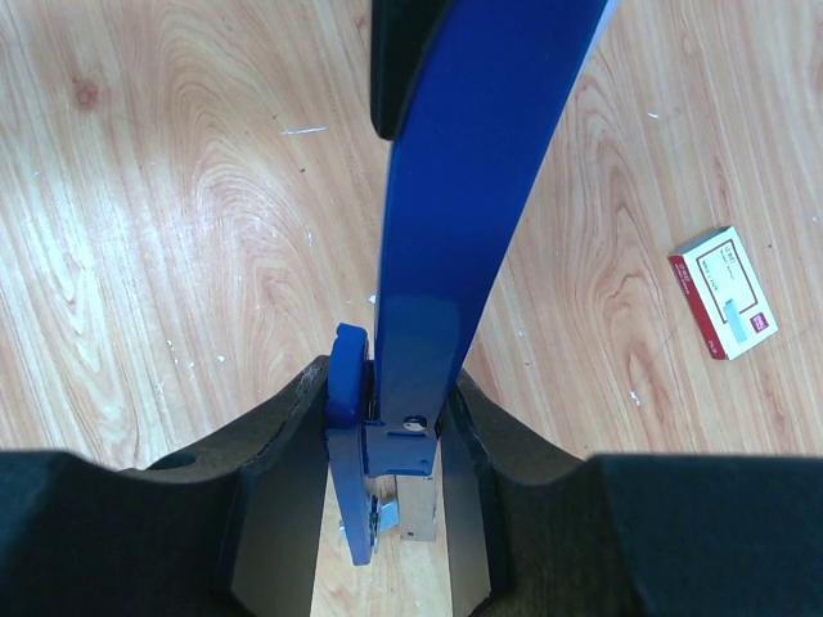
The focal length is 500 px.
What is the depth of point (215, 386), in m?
0.252
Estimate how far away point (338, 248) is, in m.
0.261
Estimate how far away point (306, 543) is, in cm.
10.6
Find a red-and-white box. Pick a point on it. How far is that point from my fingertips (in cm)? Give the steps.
Where the fingertips would meet: pixel (386, 371), depth ≈ 14.9 cm
Red-and-white box: pixel (722, 288), depth ≈ 28.6 cm
Ahead = object depth - fingertip depth = 28.6 - 14.9 = 13.7 cm
Right of the fingertips ≈ 18.8 cm
Down from the fingertips ≈ -2.9 cm
Straight-line distance = √(ahead² + right² + down²) = √(13.7² + 18.8² + (-2.9)²) = 23.4 cm
